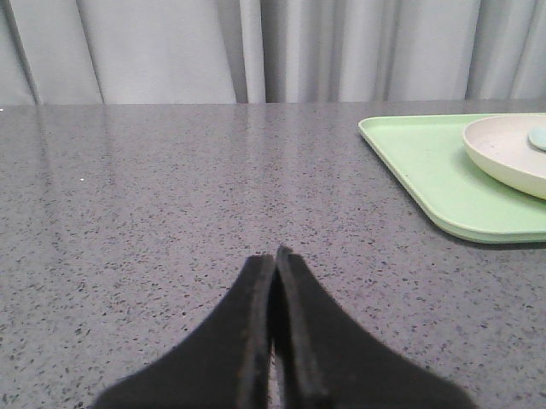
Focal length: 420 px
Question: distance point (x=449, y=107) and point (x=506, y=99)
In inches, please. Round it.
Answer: 5 inches

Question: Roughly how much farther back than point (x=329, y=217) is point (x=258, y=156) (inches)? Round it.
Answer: It's 5 inches deeper.

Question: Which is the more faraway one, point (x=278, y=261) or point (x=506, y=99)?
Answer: My answer is point (x=506, y=99).

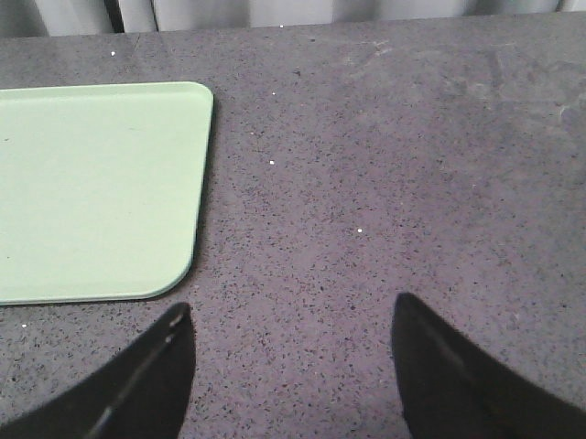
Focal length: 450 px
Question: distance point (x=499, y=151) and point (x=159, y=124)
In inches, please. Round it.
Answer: 13 inches

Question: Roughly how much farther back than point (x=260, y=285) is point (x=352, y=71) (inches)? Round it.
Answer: It's 7 inches deeper.

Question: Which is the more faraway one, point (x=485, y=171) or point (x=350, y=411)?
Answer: My answer is point (x=485, y=171).

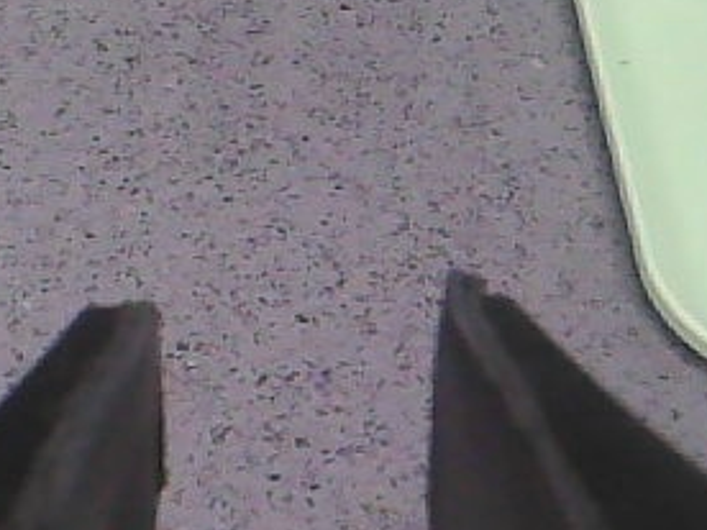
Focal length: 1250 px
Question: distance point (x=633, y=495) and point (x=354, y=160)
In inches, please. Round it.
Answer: 11 inches

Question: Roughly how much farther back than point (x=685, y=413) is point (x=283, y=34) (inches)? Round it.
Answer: It's 2 inches deeper.

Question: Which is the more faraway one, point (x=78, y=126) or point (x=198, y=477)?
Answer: My answer is point (x=78, y=126).

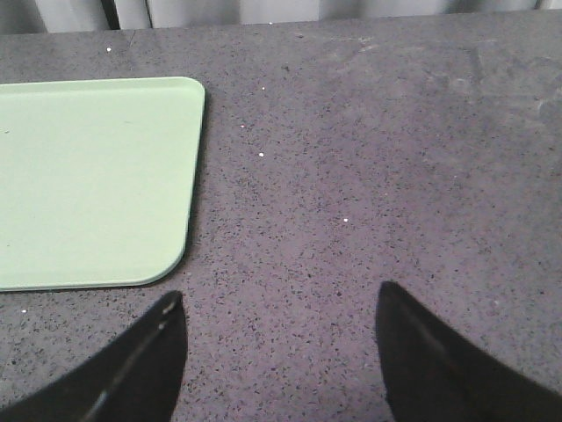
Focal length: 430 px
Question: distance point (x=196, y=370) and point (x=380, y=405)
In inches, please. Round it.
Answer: 5 inches

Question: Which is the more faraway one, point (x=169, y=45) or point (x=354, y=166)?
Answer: My answer is point (x=169, y=45).

